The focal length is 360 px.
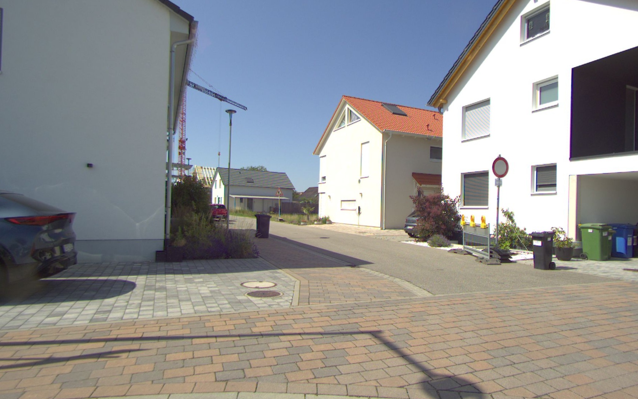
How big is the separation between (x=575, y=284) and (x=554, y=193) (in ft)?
20.5

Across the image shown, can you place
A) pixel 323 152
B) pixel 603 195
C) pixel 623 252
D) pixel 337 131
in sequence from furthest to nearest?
pixel 323 152 > pixel 337 131 > pixel 603 195 > pixel 623 252

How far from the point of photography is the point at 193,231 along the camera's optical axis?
10704 mm

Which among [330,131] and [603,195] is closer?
[603,195]

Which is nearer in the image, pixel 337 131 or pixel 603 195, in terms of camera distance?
pixel 603 195

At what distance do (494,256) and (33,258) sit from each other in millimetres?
10454

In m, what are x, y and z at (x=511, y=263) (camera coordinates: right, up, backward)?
(5.11, -1.63, -9.48)

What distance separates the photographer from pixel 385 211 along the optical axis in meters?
22.1

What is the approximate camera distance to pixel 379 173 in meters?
21.9

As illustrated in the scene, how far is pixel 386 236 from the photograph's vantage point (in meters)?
16.5

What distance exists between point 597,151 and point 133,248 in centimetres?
1488

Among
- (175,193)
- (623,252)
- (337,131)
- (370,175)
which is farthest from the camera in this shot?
(337,131)

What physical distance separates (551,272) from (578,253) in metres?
3.99

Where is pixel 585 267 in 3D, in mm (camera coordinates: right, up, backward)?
(6612, -1620, -8881)

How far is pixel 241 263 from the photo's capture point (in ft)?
28.7

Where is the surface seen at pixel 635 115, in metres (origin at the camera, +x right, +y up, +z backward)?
(11.72, 3.01, -13.26)

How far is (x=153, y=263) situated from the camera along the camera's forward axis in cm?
864

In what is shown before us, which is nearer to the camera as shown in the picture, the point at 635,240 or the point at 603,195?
the point at 635,240

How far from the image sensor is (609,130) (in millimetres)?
12580

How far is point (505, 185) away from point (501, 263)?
5.41 meters

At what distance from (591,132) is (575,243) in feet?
12.5

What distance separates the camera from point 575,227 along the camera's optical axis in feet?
38.6

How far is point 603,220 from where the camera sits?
11912 millimetres
